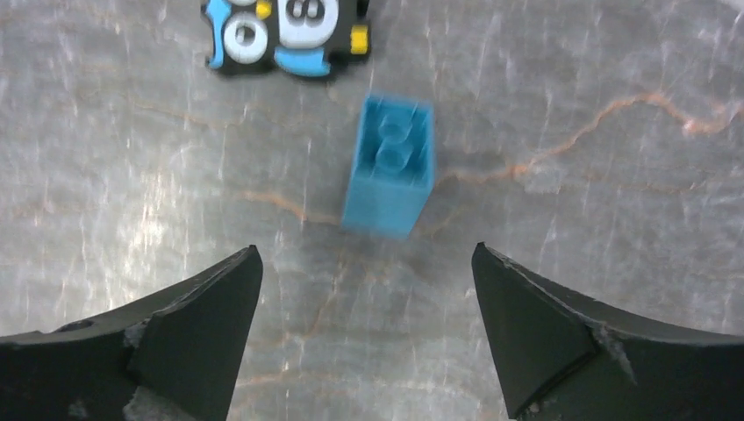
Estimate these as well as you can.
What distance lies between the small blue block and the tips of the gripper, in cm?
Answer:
3.6
